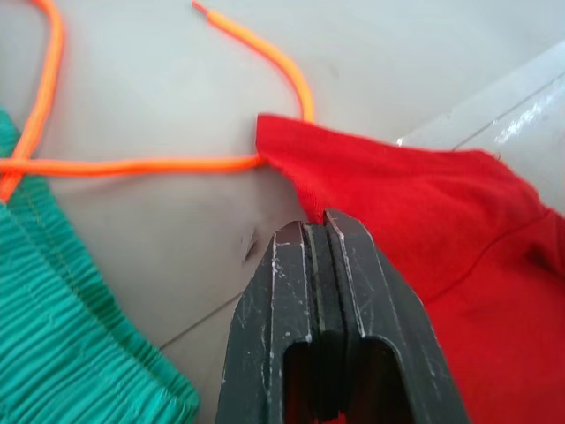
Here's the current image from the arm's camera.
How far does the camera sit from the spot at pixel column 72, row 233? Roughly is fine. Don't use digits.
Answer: Four inches.
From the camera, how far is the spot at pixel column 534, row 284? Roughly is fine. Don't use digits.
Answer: Five inches.
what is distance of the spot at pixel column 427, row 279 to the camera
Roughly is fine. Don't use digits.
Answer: Five inches.
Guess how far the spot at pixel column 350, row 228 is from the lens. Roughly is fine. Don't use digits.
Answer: Three inches.
